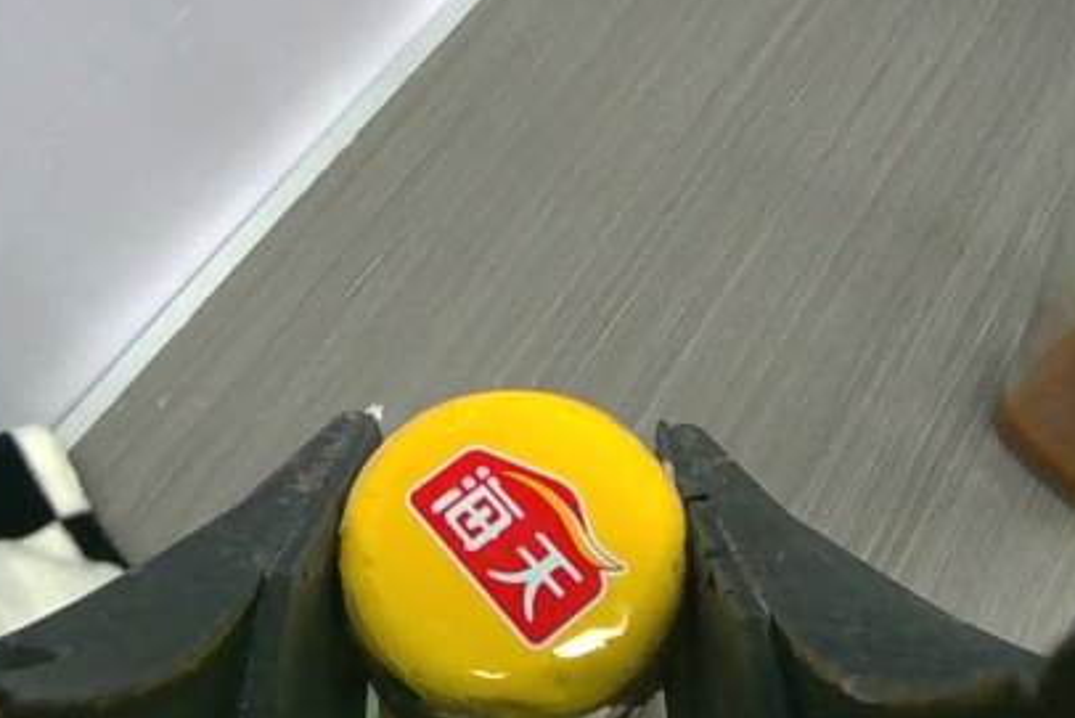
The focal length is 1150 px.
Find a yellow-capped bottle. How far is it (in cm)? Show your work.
Position in the image: (512, 536)
Edges: (369, 662), (657, 662)
Apparent size = 657 - 369 = 288 px
Real size ~ 2.6 cm
Depth = focal length * real size / apparent size = 1150 * 2.6 / 288 = 10.4 cm
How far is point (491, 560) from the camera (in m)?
0.103
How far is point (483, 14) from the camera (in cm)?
57.9
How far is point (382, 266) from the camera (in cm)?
50.6
